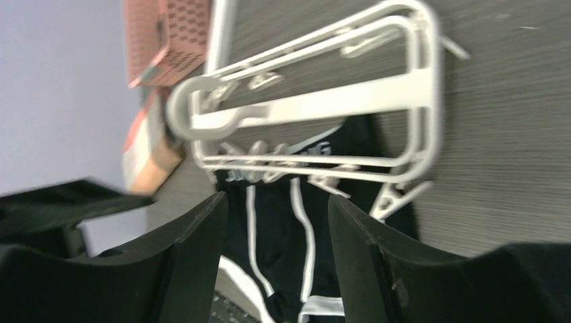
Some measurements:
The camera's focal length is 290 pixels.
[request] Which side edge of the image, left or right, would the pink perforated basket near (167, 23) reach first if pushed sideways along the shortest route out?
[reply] left
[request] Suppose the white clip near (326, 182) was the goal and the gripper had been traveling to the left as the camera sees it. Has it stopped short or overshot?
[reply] overshot
